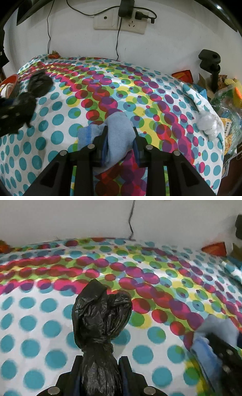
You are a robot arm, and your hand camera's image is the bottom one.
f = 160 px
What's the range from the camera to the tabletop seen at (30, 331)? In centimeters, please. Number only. 16.7
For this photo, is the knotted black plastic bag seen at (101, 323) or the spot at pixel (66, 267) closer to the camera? knotted black plastic bag seen at (101, 323)
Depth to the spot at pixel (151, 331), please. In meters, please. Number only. 0.193
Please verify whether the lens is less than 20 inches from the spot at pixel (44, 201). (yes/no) yes
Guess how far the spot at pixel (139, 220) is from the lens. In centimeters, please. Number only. 32.2
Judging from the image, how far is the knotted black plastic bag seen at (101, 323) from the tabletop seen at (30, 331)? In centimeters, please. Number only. 10.8
